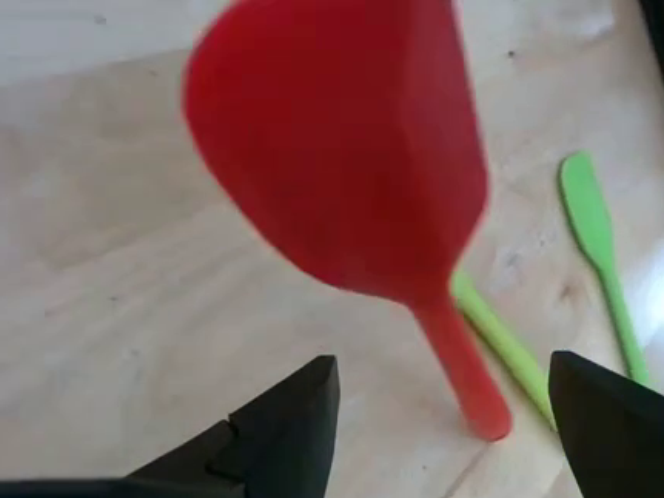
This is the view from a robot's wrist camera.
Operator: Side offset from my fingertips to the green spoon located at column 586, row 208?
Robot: Right by 101 millimetres.
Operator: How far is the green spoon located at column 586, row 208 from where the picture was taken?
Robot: 288 millimetres.
